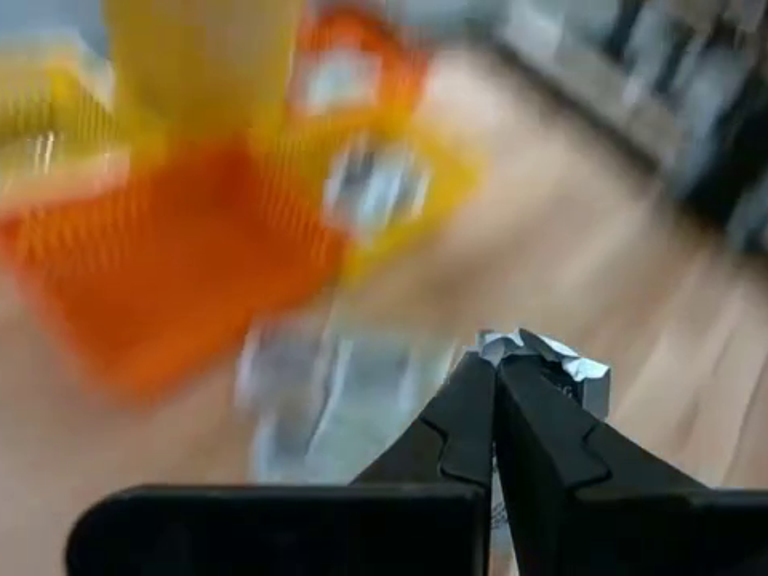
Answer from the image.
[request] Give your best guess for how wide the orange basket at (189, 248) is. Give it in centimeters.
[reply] 14.7
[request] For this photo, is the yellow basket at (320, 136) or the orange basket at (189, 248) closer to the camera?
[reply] orange basket
